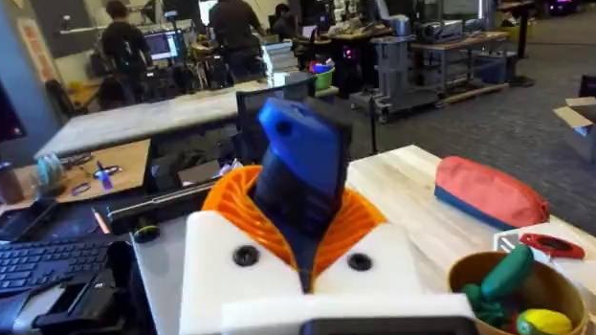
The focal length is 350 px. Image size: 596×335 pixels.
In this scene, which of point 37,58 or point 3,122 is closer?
point 3,122

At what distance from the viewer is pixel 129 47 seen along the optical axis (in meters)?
3.791

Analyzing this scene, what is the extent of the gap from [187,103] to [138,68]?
5.823 feet

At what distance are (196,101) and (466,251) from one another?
2249 millimetres

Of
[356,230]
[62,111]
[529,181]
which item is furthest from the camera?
[62,111]

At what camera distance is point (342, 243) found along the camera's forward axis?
0.484ft

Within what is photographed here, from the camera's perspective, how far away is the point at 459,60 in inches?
167.89

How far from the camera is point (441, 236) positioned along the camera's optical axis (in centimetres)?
65.5

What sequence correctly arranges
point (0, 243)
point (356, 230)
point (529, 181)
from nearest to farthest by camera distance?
point (356, 230) → point (0, 243) → point (529, 181)

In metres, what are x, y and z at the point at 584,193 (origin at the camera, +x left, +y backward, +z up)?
(-1.831, -2.211, -0.168)

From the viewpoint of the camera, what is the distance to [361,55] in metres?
4.399

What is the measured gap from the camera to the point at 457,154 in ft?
9.601

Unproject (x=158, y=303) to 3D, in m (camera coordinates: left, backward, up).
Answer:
(0.113, -0.284, -0.110)

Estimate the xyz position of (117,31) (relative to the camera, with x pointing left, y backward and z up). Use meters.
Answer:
(1.931, -3.733, 1.459)

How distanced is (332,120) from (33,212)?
106.4 centimetres

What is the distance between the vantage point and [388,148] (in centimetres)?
320.6

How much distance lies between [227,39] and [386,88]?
184.5 centimetres

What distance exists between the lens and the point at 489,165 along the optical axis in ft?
8.872

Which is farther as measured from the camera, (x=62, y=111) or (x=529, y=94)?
(x=529, y=94)

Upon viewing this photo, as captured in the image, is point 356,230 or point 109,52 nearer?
point 356,230

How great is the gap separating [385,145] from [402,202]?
2.589 meters

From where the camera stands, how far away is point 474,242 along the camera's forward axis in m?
0.630

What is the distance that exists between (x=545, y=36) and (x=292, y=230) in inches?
294.62
